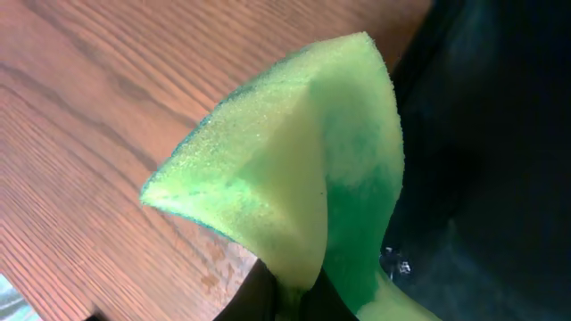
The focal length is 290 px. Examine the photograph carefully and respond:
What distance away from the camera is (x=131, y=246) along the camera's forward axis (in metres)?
0.226

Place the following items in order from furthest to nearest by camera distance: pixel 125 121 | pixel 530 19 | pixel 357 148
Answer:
1. pixel 125 121
2. pixel 530 19
3. pixel 357 148

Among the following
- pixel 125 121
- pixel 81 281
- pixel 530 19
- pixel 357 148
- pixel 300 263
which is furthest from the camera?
pixel 81 281

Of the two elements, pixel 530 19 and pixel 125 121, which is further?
pixel 125 121

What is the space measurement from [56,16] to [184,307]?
249 mm

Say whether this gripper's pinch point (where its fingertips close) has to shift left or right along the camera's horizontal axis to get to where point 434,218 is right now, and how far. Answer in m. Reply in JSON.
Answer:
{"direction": "right", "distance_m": 0.077}

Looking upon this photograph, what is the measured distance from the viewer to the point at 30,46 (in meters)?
0.244

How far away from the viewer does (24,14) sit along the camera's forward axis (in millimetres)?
242

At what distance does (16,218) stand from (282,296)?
328 mm

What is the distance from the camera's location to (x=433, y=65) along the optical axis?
141 mm

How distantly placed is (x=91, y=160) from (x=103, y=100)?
0.165 feet

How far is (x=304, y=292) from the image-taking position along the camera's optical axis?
0.219 feet

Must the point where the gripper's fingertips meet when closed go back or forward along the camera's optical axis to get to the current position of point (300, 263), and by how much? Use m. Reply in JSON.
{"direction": "back", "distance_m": 0.020}

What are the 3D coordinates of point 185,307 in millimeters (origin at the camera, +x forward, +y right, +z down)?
(213, -76, 108)

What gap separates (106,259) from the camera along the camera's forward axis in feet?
0.778

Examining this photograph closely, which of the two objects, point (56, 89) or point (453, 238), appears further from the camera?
point (56, 89)

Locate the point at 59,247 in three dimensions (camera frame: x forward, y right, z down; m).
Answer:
(0.258, -0.205, 0.078)

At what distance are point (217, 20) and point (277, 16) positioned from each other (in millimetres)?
40

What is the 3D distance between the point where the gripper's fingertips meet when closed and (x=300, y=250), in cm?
2.3

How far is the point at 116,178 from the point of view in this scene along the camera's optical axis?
224 millimetres

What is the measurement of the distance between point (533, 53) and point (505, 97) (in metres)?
0.021

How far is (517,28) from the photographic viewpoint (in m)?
0.128

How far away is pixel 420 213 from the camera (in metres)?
0.152

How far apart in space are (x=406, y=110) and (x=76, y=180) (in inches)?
10.18

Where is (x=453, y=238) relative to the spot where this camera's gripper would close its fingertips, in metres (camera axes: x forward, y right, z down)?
(0.054, 0.087, 0.006)

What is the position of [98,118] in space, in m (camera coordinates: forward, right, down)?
(0.224, -0.148, -0.034)

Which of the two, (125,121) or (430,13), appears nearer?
(430,13)
